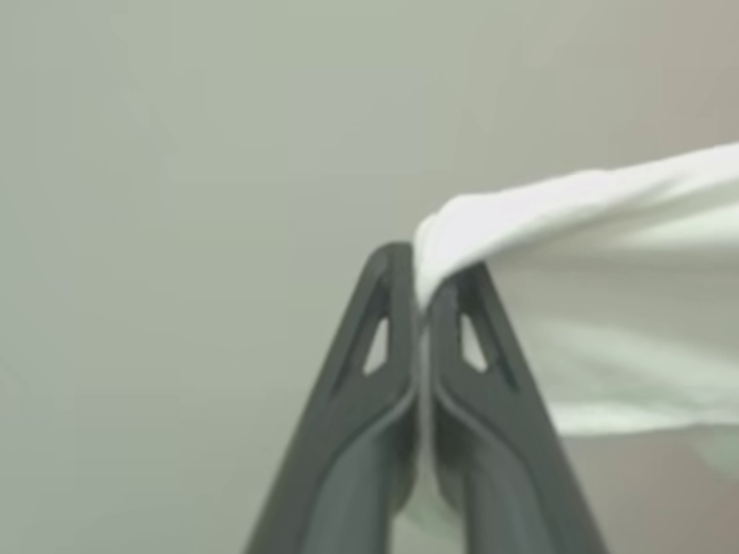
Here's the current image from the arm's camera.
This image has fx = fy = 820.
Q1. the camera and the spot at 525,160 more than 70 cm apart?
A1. no

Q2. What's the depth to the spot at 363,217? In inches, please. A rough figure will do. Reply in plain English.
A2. The camera sees the spot at 363,217 at a depth of 12 in.

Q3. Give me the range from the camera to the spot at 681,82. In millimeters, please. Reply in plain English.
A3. From the lens, the spot at 681,82 is about 268 mm away.

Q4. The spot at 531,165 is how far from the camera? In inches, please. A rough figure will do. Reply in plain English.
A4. In this image, the depth of the spot at 531,165 is roughly 11 in.

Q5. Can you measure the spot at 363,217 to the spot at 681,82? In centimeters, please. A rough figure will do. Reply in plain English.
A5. The Euclidean distance from the spot at 363,217 to the spot at 681,82 measures 12 cm.

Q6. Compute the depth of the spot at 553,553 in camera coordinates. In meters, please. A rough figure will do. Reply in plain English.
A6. The camera is separated from the spot at 553,553 by 0.07 m.

